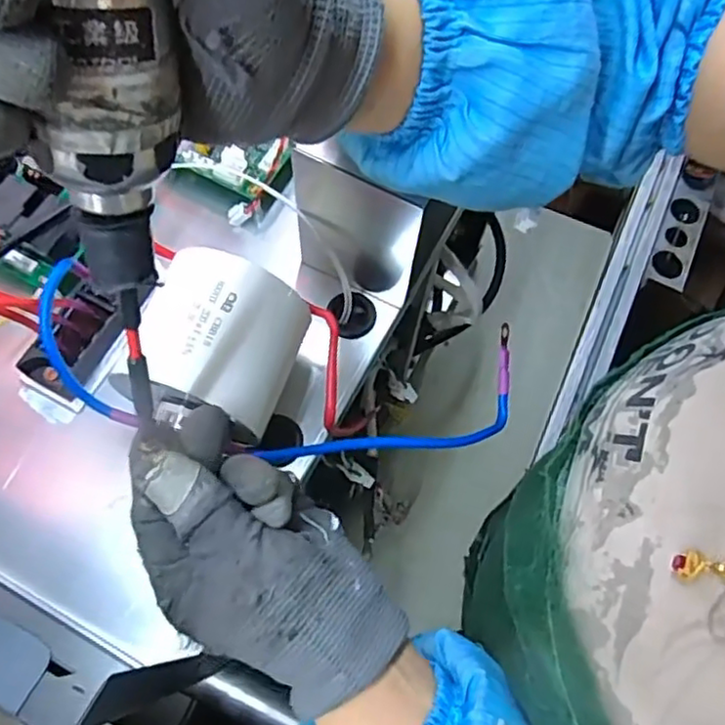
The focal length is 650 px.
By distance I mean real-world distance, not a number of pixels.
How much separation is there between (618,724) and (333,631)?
0.108 metres

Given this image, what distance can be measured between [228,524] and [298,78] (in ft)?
0.559

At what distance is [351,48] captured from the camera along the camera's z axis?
198 millimetres

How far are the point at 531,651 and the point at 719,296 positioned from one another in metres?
1.327

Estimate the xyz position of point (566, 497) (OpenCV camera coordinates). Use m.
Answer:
(0.088, 0.059, 0.282)

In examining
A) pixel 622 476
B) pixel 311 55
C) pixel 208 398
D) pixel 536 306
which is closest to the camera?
pixel 311 55

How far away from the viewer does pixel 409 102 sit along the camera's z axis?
0.235 metres

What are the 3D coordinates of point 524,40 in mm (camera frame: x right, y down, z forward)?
(56, -111, 224)

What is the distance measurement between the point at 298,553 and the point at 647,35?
249 mm

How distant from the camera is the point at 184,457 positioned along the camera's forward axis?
0.885 ft

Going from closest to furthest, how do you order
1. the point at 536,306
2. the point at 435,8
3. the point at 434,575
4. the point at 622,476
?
the point at 435,8 → the point at 622,476 → the point at 434,575 → the point at 536,306

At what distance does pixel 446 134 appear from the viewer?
0.805 ft

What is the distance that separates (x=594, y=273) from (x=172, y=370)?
25.19 inches

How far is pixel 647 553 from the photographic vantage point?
9.21 inches

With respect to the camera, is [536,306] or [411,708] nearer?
[411,708]

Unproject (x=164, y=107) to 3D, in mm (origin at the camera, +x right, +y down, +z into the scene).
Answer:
(-51, -66, 170)

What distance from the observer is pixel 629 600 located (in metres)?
0.227

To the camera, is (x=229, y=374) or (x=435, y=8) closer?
(x=435, y=8)

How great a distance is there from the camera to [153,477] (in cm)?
25.9

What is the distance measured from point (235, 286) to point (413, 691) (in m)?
0.196

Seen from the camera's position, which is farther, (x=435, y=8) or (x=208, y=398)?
(x=208, y=398)

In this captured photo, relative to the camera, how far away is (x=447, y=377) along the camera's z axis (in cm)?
74.8

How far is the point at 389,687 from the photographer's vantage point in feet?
0.902
